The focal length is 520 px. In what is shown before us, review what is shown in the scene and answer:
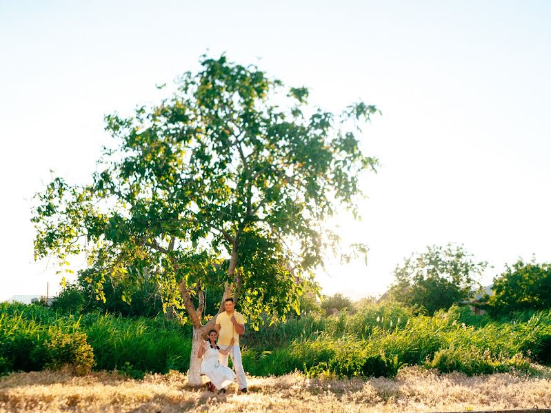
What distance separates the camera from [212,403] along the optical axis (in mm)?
9977

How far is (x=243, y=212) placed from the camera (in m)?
12.1

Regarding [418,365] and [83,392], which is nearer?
[83,392]

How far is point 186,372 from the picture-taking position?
16.6m

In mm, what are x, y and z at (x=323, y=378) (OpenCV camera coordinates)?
(1290, 4676, 14118)

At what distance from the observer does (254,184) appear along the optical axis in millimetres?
12091

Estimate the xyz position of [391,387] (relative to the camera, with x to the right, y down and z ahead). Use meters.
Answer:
(2.76, 4.30, 12.40)

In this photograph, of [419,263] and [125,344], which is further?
[419,263]

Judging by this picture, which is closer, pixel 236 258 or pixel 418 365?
pixel 236 258

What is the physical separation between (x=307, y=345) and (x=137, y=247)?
8321 mm

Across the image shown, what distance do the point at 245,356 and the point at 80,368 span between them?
734 cm

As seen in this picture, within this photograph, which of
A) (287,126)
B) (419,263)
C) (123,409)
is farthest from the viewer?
(419,263)

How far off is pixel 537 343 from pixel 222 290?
39.0 feet

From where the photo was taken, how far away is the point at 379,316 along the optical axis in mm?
23623

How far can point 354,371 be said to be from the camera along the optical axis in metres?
14.6

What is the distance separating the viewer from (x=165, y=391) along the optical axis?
1117 cm

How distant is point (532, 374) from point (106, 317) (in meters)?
15.8

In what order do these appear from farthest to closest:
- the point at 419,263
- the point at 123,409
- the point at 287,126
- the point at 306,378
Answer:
1. the point at 419,263
2. the point at 306,378
3. the point at 287,126
4. the point at 123,409

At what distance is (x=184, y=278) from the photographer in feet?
39.6

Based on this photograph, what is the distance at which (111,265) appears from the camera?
13342mm

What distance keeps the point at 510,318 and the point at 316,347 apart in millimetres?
17199

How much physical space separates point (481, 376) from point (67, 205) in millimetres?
11813

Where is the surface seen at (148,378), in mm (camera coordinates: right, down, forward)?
(-3319, 4490, 13582)
